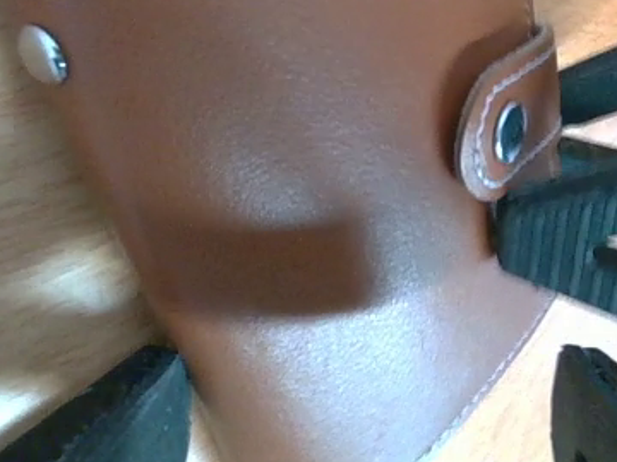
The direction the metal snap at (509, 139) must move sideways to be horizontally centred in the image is left.
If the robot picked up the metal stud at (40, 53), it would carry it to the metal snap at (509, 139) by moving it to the right in the frame.
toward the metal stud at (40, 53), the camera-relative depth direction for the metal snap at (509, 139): closer
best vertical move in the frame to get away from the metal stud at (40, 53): down
